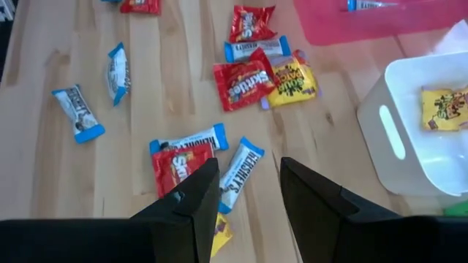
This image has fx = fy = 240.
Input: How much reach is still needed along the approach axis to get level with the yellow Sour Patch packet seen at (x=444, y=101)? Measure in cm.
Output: 18.2 cm from the fingertips.
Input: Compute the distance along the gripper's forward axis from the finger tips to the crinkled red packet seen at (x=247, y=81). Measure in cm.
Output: 21.7 cm or so.
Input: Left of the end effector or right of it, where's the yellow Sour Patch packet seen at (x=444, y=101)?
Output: Right, judging by the image.
